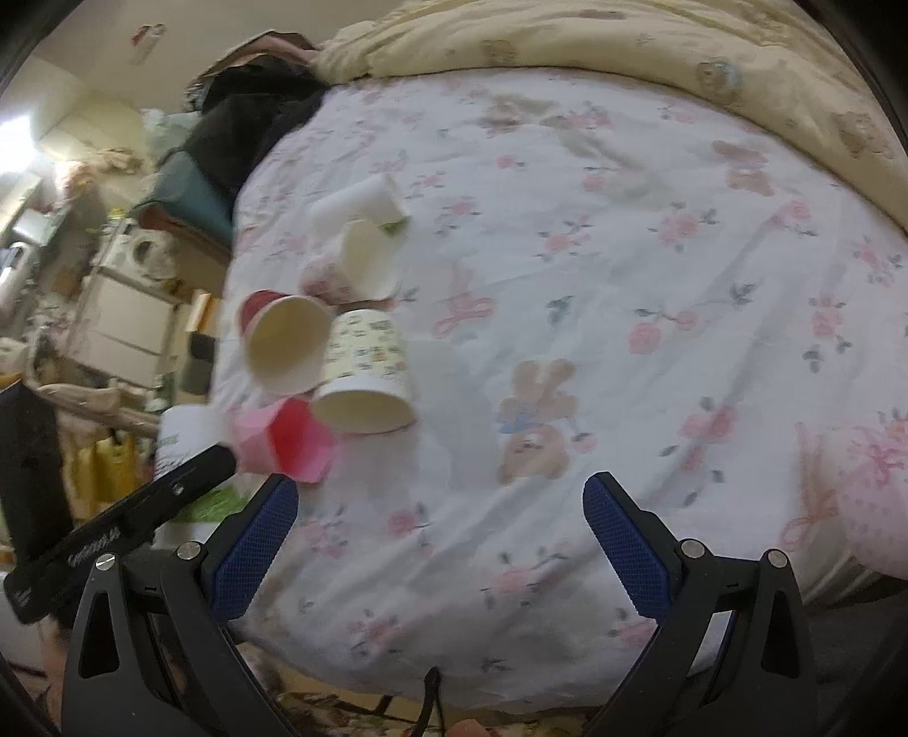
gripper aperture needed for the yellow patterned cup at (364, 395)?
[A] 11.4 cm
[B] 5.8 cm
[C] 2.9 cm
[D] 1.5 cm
B
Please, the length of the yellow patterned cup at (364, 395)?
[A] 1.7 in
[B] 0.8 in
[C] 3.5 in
C
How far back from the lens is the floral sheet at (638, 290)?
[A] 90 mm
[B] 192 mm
B
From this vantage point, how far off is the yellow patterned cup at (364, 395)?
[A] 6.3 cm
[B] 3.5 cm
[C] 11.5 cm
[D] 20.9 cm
D
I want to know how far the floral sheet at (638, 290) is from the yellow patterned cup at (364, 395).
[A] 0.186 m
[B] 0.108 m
A
